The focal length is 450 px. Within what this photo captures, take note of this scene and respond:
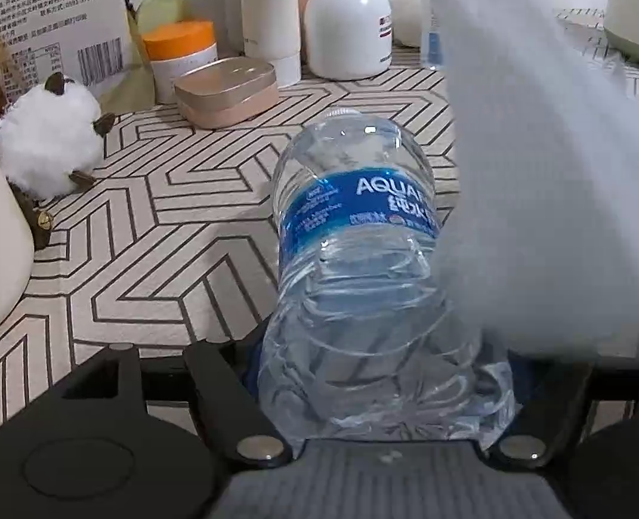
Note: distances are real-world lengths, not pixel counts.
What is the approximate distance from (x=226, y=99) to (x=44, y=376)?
222mm

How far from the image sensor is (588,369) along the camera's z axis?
7.9 cm

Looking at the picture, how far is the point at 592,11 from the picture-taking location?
595 millimetres

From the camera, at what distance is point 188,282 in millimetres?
202

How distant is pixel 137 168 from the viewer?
0.285 m

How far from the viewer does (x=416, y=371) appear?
95 mm

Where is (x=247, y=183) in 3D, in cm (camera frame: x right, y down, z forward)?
(-4.2, -4.4, 25.7)

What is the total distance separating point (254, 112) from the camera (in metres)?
0.320

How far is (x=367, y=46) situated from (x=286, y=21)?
7.1 cm

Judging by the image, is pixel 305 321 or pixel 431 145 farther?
pixel 431 145

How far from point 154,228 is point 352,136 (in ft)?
0.438

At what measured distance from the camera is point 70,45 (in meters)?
0.285

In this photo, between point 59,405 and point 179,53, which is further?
point 179,53

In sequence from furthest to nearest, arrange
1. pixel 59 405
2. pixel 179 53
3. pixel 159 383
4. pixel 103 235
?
pixel 179 53, pixel 103 235, pixel 159 383, pixel 59 405

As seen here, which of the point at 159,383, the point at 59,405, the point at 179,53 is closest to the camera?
the point at 59,405

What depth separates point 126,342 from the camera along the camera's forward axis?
7.03 inches

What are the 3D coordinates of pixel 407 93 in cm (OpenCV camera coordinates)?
(6.9, -13.3, 33.5)

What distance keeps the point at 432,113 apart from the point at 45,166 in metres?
0.270

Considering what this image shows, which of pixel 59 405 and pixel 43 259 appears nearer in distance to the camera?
pixel 59 405

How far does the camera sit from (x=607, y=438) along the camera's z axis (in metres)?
0.055

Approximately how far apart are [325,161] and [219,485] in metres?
0.113

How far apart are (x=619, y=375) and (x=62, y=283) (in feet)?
0.782

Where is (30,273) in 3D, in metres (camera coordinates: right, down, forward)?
(-0.162, 0.012, 0.210)
